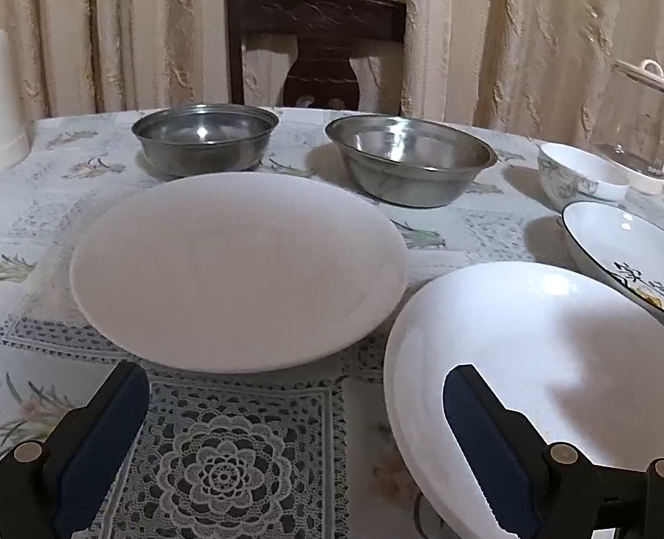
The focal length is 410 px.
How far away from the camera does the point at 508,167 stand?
0.486 metres

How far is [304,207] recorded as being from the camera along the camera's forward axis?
0.310 meters

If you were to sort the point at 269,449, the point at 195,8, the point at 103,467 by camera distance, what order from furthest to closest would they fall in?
the point at 195,8, the point at 269,449, the point at 103,467

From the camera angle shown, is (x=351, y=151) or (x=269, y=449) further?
(x=351, y=151)

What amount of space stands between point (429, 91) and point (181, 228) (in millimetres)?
594

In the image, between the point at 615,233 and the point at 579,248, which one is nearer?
the point at 579,248

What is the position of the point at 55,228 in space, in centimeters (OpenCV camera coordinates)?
(-22.7, -3.2, 28.3)

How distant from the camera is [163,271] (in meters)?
0.254

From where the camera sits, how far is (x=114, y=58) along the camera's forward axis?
26.83 inches

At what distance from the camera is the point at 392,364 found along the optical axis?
172mm

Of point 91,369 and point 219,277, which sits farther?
point 219,277

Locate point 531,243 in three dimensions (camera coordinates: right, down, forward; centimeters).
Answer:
(17.6, -2.1, 33.1)

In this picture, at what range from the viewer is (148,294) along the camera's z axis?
0.766 feet

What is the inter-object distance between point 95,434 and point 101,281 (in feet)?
0.521

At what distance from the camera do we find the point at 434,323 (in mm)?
205

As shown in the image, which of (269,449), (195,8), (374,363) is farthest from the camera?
(195,8)

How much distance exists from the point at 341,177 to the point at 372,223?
5.23 inches

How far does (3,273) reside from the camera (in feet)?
0.754

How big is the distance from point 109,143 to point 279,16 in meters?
0.470

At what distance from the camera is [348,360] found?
0.681 ft

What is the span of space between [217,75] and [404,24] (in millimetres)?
403

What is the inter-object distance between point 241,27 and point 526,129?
700 mm

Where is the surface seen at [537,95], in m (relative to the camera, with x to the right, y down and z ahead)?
(0.502, -0.406, 0.836)
